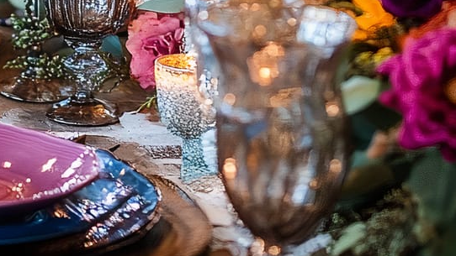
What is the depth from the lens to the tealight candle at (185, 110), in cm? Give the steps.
Opposite edges: (170, 54), (195, 180)
Real size across the line of sight: about 9.6 cm
Size in the image = sqrt((195 - 170)^2 + (180 - 54)^2) = 128 px
Focal length: about 2990 px
Depth = focal length * real size / size in the image = 2990 * 9.6 / 128 = 224.2 cm
